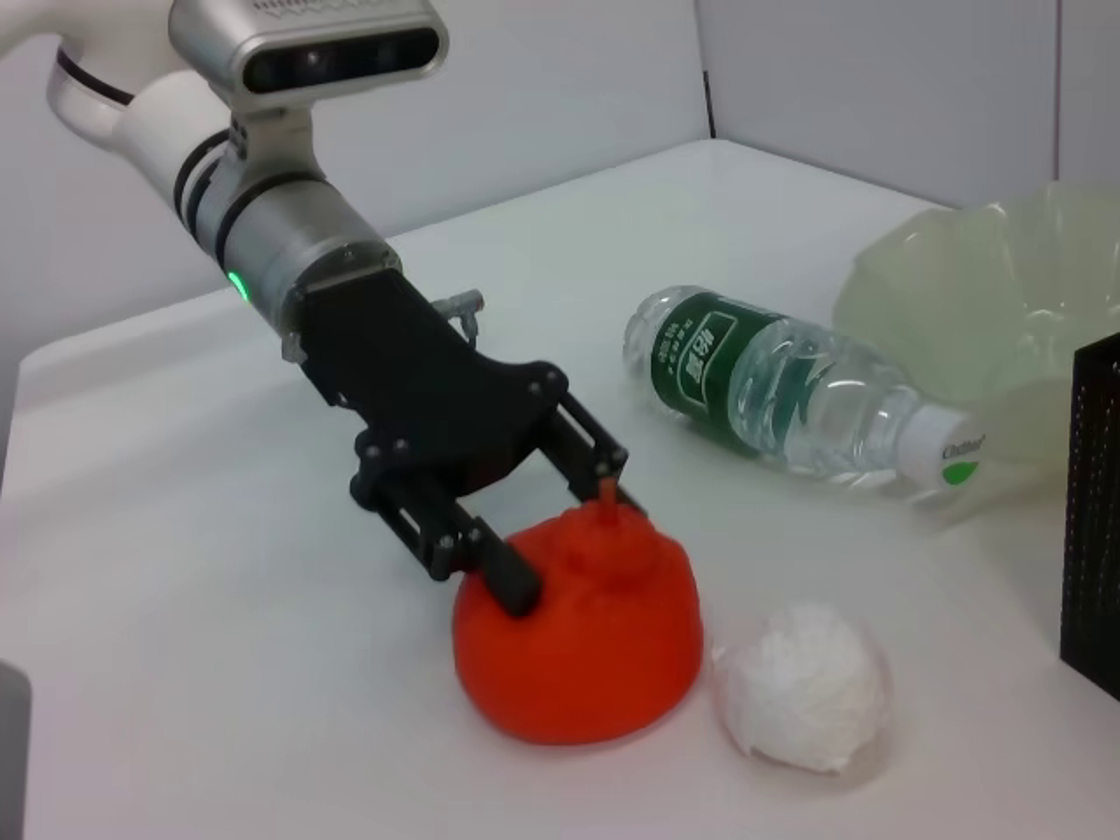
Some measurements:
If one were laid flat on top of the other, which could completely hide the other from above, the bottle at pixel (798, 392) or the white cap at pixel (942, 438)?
The bottle.
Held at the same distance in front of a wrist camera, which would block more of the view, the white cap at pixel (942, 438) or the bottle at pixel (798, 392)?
The bottle.
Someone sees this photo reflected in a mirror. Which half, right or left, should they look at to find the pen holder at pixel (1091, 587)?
Left.
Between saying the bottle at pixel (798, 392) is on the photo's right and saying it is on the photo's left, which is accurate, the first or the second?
The first.
